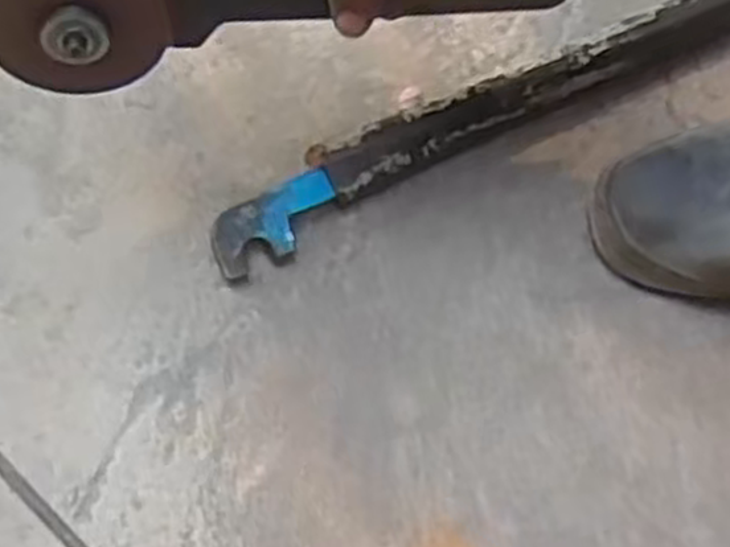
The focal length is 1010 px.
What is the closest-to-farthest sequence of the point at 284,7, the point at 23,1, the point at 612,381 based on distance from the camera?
the point at 23,1 < the point at 284,7 < the point at 612,381

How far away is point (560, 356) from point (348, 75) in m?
0.214

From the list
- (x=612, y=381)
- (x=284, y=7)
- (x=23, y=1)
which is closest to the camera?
(x=23, y=1)

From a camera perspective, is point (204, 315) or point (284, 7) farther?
point (204, 315)

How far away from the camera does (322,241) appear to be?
55.5cm

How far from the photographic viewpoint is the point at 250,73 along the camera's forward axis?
608 millimetres

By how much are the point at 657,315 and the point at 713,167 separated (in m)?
0.085

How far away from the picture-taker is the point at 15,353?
508 mm

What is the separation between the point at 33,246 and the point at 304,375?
16.4 centimetres

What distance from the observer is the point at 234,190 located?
0.572 meters

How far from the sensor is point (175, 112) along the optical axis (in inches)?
23.20

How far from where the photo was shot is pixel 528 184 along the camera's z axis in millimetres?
586

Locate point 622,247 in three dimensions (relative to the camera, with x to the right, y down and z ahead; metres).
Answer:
(0.138, -0.014, 0.544)

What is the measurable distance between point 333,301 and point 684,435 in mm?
192

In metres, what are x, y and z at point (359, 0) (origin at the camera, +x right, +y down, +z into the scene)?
(-0.003, -0.122, 0.450)

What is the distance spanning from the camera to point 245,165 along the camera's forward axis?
1.899 feet

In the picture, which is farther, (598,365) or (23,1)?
(598,365)

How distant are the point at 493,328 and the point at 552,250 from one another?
6.2cm

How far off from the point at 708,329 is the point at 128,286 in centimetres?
31.2

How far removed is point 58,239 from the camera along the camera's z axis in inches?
21.38

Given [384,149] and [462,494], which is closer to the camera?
[462,494]

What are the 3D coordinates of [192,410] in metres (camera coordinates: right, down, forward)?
(-0.086, 0.068, 0.500)

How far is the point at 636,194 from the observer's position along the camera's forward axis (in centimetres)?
54.4
